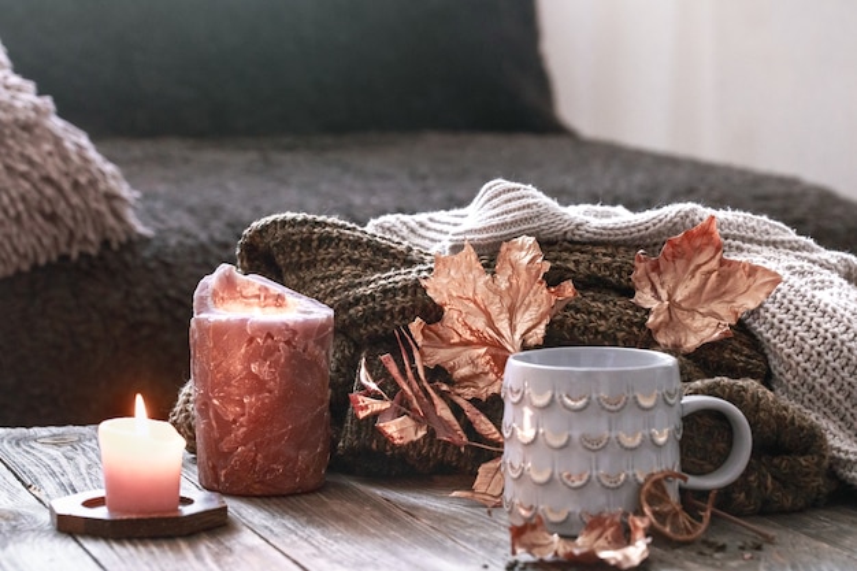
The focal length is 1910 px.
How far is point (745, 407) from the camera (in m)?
1.022
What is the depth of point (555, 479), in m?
0.956
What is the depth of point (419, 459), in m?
1.087
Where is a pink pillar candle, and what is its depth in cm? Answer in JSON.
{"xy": [259, 385], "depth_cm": 104.2}
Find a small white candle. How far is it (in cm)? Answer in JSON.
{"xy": [140, 463], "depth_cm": 98.1}
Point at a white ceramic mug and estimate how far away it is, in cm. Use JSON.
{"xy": [598, 432], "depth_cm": 94.9}
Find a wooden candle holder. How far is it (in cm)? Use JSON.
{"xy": [133, 523], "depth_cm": 96.9}
